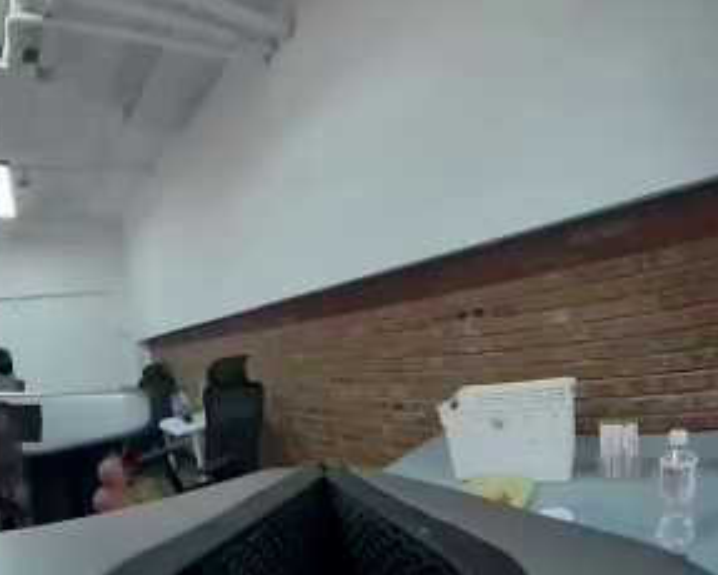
**At what distance from the camera does the basket at (511, 431) appear?
A. 1.77m B. 0.90m C. 6.80m D. 3.47m**
B

**What's the range from the camera to the surface at (436, 473)?
A. 0.59m B. 1.06m**
B

**the surface at (196, 441) vs the surface at (168, 258), which is further away
A. the surface at (168, 258) B. the surface at (196, 441)**
A

**What is the depth value of the surface at (346, 428)?
A. 0.28m B. 0.53m C. 1.00m D. 1.88m**
D

**Please report the distance between the lens and the surface at (426, 328).
A. 2.43m B. 1.51m C. 3.92m**
B

**hey which is further back, the surface at (251, 78) or the surface at (351, 478)
A. the surface at (351, 478) B. the surface at (251, 78)**
B

**Now find how far the surface at (351, 478) is from the surface at (426, 328).
A. 1.44m B. 5.71m C. 2.86m D. 0.72m**
A

